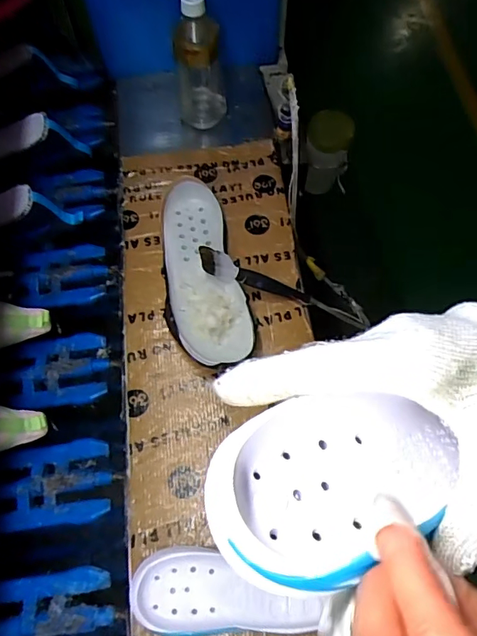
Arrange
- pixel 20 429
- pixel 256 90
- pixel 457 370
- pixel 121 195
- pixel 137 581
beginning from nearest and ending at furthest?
pixel 457 370
pixel 137 581
pixel 20 429
pixel 121 195
pixel 256 90

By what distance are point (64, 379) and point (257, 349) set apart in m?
0.253

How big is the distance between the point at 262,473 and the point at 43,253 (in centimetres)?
60.4

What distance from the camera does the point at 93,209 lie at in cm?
74.9

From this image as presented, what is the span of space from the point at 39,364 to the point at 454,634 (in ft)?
1.942

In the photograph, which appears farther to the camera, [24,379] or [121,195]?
[121,195]

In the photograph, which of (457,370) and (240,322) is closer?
(457,370)

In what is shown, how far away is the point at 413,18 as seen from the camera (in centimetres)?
205.0

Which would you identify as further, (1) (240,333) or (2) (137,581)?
(1) (240,333)

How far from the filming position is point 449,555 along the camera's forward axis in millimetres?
190

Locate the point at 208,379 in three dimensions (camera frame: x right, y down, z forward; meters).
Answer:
(-0.036, 0.075, 0.593)

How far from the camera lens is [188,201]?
2.186 feet

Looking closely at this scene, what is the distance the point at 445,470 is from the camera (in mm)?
231

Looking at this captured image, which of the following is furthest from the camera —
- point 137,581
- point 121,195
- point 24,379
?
point 121,195

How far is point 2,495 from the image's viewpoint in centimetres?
58.2

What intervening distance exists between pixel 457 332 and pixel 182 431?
0.404 meters

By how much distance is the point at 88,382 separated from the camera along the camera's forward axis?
2.086 feet

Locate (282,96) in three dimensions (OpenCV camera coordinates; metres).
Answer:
(0.063, -0.317, 0.699)

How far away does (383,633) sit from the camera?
0.495 ft

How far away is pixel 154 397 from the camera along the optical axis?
58.1 cm

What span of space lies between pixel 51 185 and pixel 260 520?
0.700 metres

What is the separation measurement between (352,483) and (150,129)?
70.0cm

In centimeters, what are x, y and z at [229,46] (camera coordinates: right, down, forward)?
(-1.5, -44.9, 80.8)
